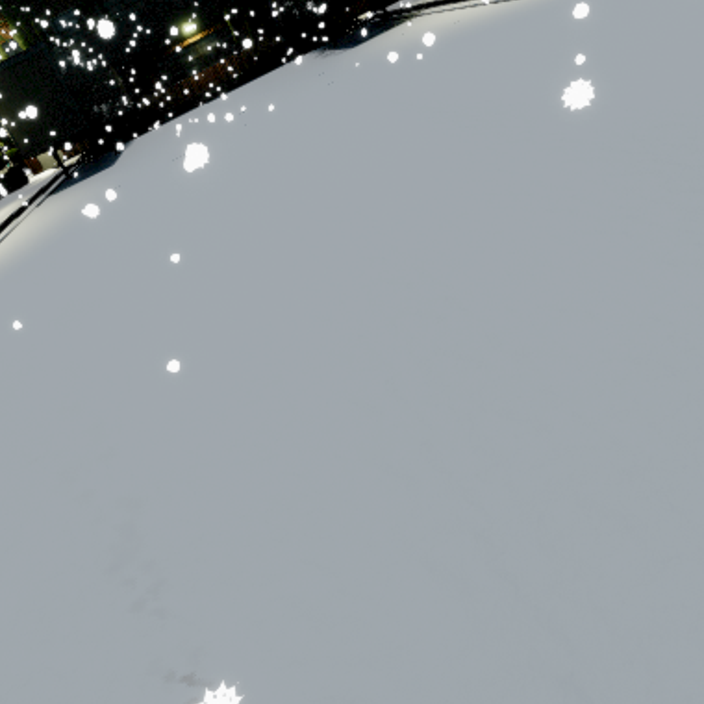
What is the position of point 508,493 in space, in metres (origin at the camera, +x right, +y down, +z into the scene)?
(0.64, 0.60, 2.56)

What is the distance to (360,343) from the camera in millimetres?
4020

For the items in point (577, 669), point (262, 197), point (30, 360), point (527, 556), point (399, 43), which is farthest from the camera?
point (399, 43)

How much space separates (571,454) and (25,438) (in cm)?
421

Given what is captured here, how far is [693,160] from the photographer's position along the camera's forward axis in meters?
4.52

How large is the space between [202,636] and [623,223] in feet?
11.7

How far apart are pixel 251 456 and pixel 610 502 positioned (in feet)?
6.11

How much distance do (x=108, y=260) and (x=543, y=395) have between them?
7.68 metres

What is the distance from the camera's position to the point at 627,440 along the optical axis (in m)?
2.60

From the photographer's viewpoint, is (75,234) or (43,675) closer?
(43,675)

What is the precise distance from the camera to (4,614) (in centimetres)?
296

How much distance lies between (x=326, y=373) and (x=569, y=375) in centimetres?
147

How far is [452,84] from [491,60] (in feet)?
3.10

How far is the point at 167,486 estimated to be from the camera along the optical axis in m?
3.41

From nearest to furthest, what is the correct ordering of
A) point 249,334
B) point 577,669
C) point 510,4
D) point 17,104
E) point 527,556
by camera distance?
1. point 577,669
2. point 527,556
3. point 249,334
4. point 510,4
5. point 17,104

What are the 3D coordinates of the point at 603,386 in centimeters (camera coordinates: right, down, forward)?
(115, 16, 291)

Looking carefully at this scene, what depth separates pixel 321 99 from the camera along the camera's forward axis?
1404 cm

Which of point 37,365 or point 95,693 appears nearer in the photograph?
point 95,693

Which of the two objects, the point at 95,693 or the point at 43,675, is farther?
the point at 43,675

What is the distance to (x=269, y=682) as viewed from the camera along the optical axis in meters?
2.18

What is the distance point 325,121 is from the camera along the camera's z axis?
1147 centimetres

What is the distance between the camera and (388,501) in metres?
2.75

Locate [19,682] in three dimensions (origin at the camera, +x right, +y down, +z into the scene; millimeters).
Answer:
(-1544, 1534, 2547)
